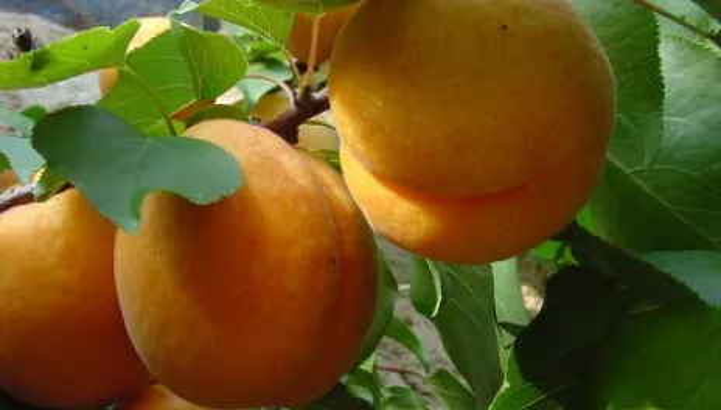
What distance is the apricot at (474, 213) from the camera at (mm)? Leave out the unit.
273

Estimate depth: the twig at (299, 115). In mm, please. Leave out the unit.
315

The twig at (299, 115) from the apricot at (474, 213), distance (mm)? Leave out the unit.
57

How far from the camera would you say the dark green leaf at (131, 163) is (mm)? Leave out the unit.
271

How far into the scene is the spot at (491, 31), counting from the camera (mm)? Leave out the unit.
263

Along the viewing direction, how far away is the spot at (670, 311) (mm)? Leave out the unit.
317

